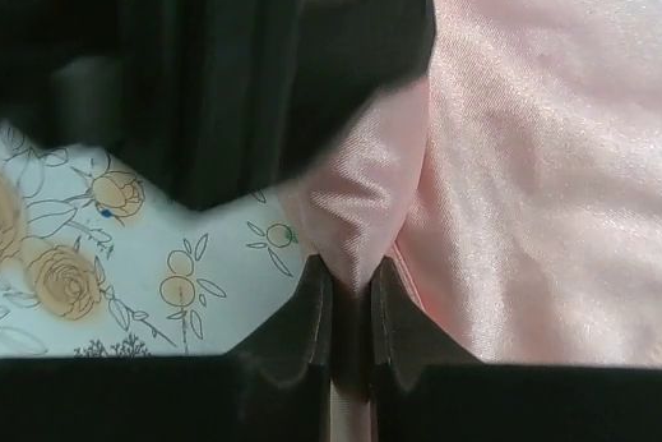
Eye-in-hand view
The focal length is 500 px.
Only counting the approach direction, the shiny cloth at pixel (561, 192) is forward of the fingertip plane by 18 mm.
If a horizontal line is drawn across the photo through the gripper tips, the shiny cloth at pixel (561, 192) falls above it.
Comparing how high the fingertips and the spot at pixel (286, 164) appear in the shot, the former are lower.
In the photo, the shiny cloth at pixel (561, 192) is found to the right of the gripper.
